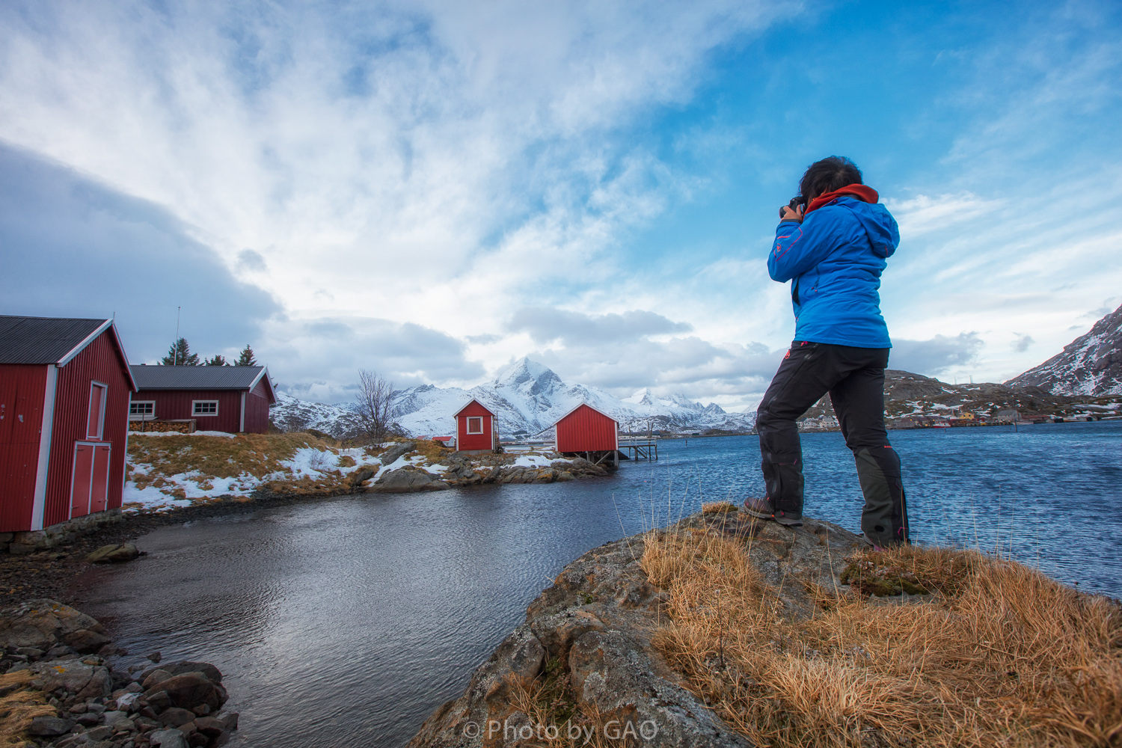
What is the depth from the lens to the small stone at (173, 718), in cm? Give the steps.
Opposite edges: (157, 717), (195, 717)
Actual size across the line of sight ≈ 29.2 cm
Size in pixels = 195 − 157 = 38 px
Focal length ≈ 470 px
Depth = focal length × actual size ÷ size in pixels = 470 × 29.2 ÷ 38 = 361.2 cm
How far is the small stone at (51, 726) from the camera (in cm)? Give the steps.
Opposite edges: (28, 726), (73, 726)
Actual size across the line of sight ≈ 31.2 cm
Size in pixels = 73 − 28 = 45 px
Depth = focal length × actual size ÷ size in pixels = 470 × 31.2 ÷ 45 = 325.9 cm
